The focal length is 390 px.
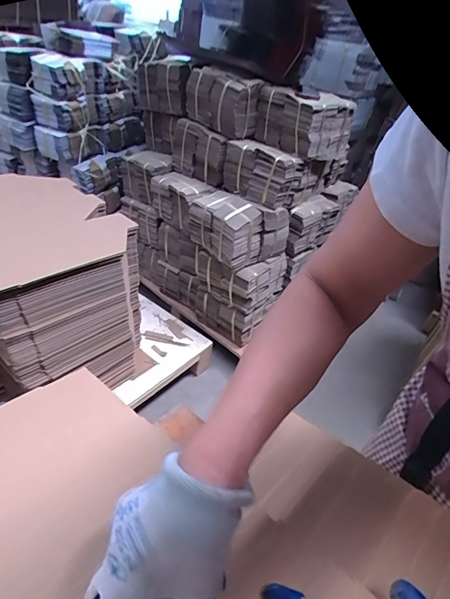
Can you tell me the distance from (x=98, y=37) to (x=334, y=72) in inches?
44.51

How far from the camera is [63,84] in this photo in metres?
1.65

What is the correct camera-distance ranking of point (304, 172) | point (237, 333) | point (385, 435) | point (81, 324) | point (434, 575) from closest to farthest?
1. point (434, 575)
2. point (385, 435)
3. point (81, 324)
4. point (304, 172)
5. point (237, 333)

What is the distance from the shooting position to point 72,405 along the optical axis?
1.572 feet

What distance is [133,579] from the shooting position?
0.25 metres

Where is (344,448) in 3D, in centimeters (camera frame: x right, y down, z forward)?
(14.1, 17.7, 46.7)

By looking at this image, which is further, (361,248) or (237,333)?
(237,333)

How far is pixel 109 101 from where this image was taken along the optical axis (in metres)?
1.85

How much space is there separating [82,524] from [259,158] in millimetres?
1218

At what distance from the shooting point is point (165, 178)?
61.93 inches

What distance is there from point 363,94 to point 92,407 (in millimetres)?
2062

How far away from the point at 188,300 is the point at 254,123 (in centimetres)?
75.9

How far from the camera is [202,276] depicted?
1513 mm

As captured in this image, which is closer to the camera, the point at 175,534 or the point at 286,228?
the point at 175,534

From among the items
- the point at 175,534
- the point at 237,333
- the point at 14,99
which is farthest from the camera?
the point at 14,99

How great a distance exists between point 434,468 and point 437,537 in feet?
0.41

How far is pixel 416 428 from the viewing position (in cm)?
53.5

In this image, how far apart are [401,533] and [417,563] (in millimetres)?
27

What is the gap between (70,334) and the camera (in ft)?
3.28

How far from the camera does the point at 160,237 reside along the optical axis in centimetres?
169.5

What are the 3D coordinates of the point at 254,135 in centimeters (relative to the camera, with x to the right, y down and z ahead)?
(10.9, -61.7, 148.0)

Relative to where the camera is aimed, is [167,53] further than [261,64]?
Yes

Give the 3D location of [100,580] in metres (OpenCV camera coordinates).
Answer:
(-0.085, 0.192, 0.268)
